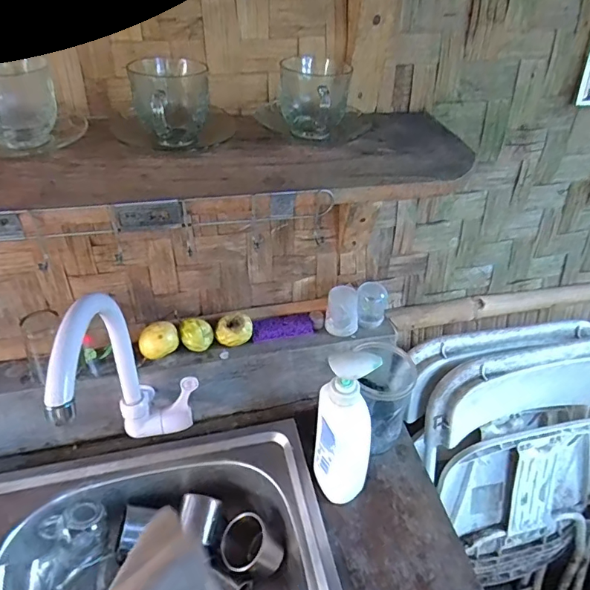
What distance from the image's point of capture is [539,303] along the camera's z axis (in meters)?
0.874

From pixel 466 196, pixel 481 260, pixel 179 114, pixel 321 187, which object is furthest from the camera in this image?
pixel 481 260

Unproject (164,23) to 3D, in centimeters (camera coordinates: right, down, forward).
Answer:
(-14.9, -31.0, 52.8)

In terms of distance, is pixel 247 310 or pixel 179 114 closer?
pixel 179 114

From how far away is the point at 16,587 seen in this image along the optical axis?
58.6 cm

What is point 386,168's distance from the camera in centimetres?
50.3

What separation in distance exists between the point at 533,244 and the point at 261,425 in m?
0.567

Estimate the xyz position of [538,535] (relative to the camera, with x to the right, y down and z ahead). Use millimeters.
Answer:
(496, 490, 941)

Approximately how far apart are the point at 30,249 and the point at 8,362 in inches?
7.50

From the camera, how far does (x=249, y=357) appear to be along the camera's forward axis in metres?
0.701

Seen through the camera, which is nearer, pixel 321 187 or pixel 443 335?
pixel 321 187

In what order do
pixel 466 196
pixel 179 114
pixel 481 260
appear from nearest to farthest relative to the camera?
pixel 179 114, pixel 466 196, pixel 481 260

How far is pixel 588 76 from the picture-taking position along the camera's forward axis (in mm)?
676

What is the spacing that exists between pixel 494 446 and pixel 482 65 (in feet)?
2.095

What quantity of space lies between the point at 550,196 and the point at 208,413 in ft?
2.219

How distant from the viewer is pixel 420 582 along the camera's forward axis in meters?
0.565

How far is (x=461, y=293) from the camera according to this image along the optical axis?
83.1 cm

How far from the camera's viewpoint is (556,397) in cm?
91.4

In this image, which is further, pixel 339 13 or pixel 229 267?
pixel 229 267

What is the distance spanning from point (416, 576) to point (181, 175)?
54.6 centimetres

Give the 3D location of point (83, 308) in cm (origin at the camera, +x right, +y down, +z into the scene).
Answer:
(-20.1, 1.3, 43.9)

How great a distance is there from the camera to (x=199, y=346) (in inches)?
26.97

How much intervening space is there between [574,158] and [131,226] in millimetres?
706
